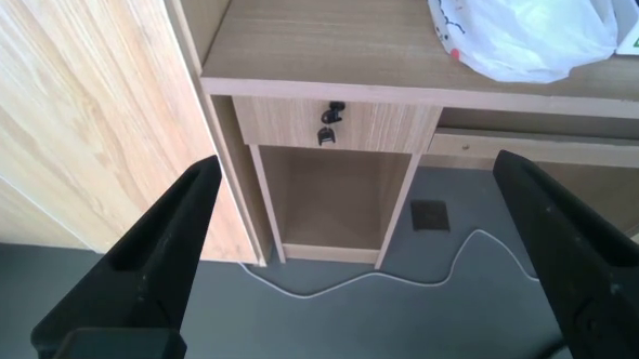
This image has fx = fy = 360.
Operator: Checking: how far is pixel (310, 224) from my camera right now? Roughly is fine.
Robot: 95 cm.
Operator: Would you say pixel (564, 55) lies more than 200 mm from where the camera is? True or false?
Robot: True.
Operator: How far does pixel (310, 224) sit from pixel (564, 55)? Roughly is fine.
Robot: 69 cm.
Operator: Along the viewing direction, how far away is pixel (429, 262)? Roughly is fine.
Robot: 103 cm.
